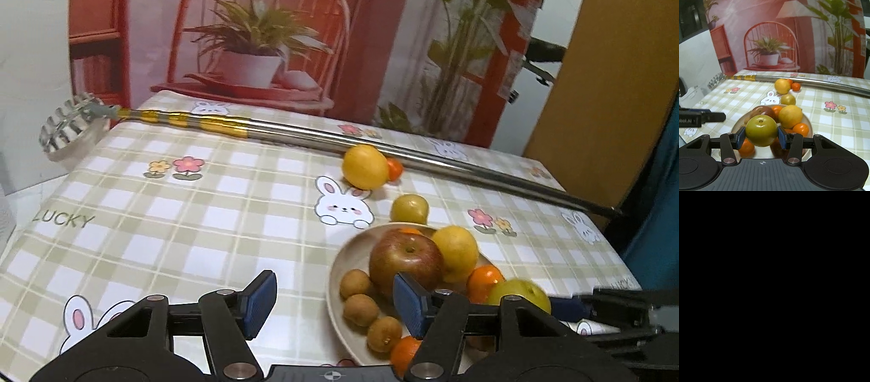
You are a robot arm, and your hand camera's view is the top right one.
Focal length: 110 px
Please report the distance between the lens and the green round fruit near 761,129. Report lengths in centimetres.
Measured from the camera, the green round fruit near 761,129 is 12.9 cm away.
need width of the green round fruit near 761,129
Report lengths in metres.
The width of the green round fruit near 761,129 is 0.042 m.
